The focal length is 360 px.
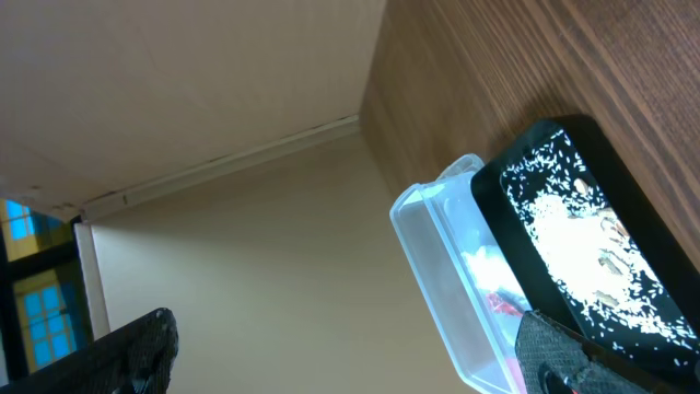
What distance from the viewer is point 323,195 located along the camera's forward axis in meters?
0.91

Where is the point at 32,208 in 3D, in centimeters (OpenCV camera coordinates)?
(-64.5, 2.6, 72.0)

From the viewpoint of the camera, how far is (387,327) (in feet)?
2.71

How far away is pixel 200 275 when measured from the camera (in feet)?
2.70

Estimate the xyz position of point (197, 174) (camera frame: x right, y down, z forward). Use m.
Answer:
(-0.370, -0.052, 0.876)

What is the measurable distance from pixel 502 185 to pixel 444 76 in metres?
0.19

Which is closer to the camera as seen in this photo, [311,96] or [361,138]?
[311,96]

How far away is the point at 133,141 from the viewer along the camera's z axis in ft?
2.20

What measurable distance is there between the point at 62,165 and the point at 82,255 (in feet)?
0.86

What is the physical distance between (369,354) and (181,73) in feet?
2.24

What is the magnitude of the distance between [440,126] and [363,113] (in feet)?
1.19

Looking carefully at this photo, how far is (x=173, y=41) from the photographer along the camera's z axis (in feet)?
1.63

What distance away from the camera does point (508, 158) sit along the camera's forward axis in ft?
1.44

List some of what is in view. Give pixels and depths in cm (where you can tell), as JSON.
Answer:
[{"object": "wooden table", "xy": [547, 55], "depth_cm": 35.8}, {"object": "clear tub", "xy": [439, 263]}]

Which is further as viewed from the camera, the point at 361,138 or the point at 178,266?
the point at 361,138

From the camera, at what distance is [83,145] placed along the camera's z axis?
613 millimetres

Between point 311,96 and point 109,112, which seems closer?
point 109,112

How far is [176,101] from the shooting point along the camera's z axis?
616 mm
